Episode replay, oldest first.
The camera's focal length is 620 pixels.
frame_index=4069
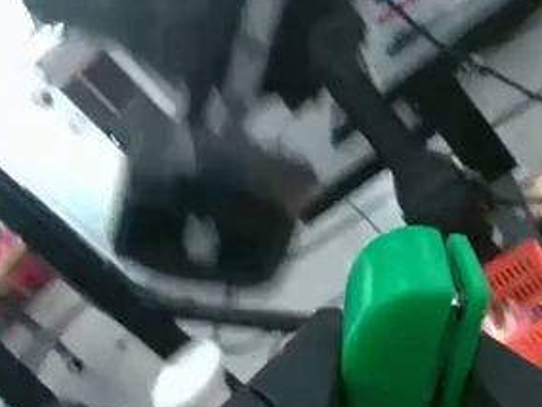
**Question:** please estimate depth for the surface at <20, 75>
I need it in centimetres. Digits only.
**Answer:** 418.5

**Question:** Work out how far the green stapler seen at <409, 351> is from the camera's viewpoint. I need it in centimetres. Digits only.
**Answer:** 7.8

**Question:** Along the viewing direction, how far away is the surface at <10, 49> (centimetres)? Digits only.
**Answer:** 412.2

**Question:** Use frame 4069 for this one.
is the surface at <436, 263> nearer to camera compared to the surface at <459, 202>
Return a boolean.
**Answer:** true

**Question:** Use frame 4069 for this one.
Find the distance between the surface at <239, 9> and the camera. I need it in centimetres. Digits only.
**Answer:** 20.3

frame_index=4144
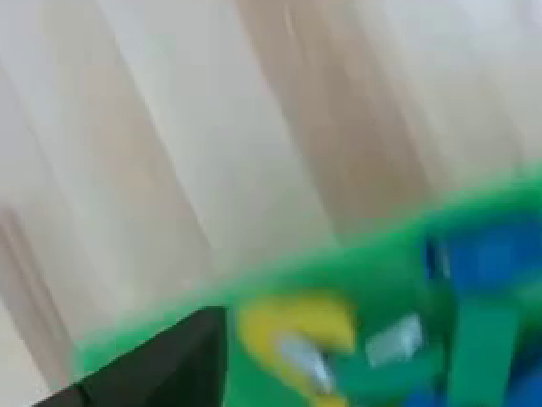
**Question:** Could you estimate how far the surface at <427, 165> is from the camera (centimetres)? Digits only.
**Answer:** 20.4

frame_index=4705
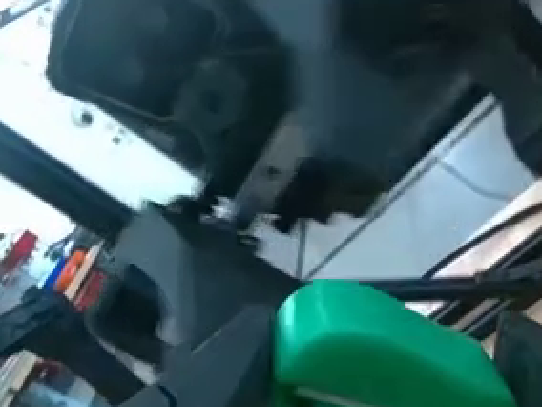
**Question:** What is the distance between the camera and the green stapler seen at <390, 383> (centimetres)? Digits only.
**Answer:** 8.8

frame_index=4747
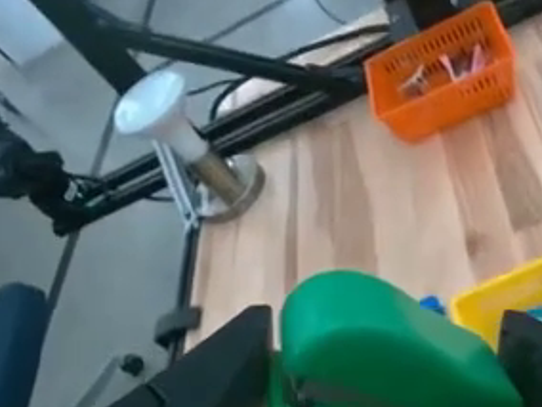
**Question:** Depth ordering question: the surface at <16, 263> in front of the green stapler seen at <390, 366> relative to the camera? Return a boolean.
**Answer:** false

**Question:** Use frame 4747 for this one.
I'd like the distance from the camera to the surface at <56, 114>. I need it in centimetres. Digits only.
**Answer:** 389.4

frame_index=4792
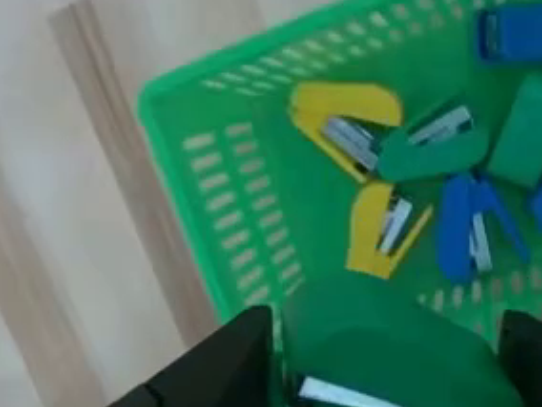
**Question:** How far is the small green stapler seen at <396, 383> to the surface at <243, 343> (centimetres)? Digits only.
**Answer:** 2.4

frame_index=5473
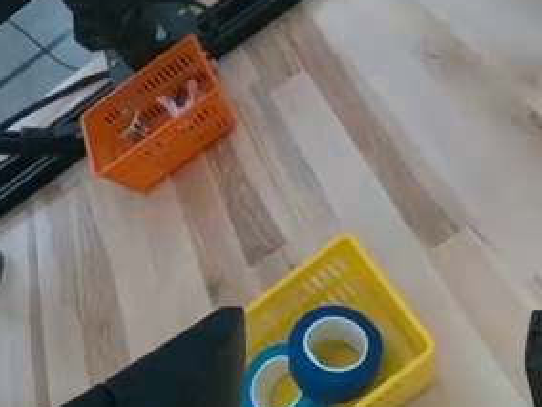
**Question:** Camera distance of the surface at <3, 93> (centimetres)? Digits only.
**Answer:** 305.0

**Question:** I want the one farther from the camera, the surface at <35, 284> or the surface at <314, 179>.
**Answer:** surface at <35, 284>

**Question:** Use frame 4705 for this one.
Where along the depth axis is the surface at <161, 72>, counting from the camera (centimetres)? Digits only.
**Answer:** 20.3

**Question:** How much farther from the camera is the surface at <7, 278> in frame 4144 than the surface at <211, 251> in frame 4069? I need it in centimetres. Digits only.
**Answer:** 3.5

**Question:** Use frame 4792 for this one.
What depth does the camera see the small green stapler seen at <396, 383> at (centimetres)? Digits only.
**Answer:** 9.2

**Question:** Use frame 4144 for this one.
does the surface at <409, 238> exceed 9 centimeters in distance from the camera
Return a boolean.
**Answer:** true

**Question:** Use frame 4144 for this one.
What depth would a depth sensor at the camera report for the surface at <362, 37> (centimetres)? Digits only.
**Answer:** 20.3

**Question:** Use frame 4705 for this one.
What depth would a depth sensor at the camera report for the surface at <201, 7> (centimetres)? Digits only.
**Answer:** 19.5

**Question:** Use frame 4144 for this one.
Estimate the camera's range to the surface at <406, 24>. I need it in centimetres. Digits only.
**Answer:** 20.0

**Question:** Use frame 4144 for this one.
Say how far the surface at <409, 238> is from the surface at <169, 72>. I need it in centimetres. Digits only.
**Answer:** 10.0

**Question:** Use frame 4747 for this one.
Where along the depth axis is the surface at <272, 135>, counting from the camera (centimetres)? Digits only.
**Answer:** 83.3

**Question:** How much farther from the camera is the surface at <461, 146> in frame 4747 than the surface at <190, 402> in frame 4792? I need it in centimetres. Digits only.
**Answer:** 55.7

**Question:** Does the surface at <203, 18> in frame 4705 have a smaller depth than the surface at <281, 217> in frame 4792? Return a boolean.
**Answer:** true

